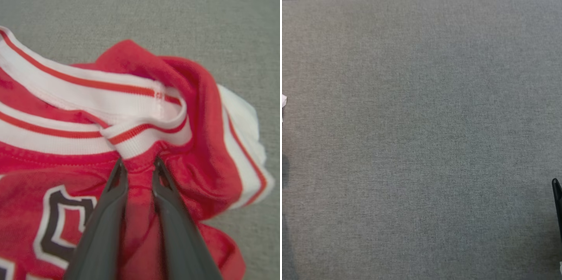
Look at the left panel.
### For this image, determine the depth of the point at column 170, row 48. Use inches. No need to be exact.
5 in

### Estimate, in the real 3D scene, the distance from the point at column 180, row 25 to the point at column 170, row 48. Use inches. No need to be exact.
1 in

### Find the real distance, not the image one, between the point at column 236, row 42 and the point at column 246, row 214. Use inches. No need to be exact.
4 in

